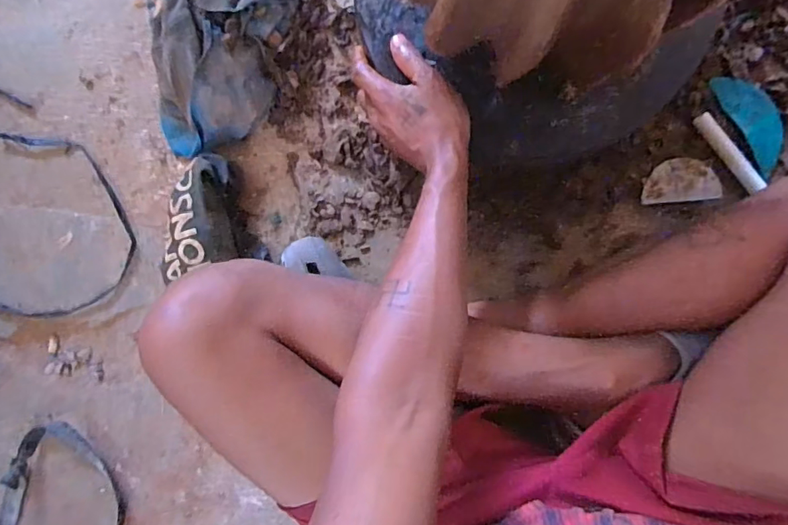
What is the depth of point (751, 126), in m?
0.54
